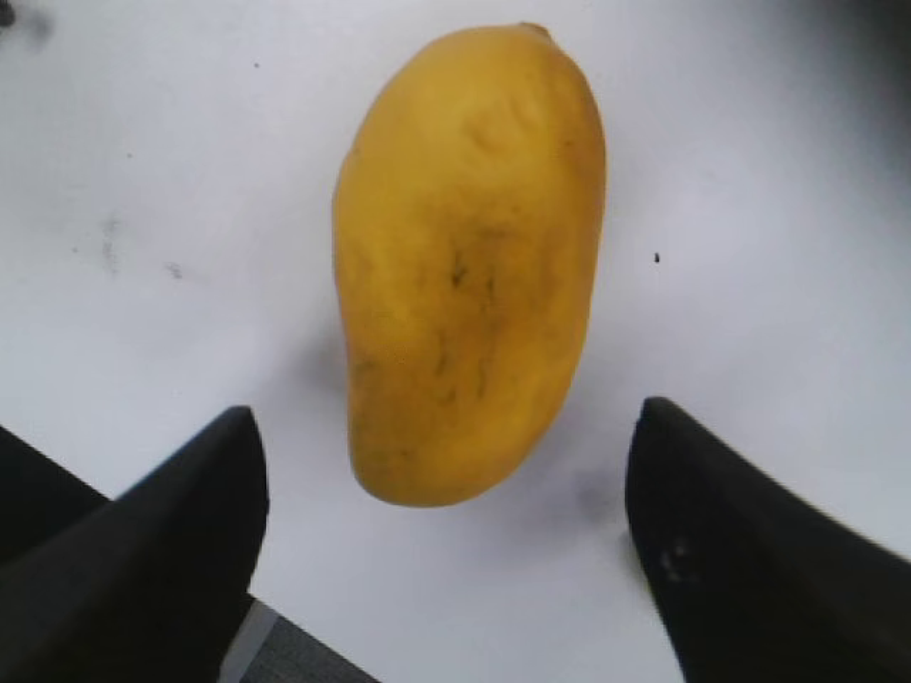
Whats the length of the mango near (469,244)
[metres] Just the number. 0.109
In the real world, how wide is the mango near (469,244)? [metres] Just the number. 0.058
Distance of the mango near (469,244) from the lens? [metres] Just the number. 0.141
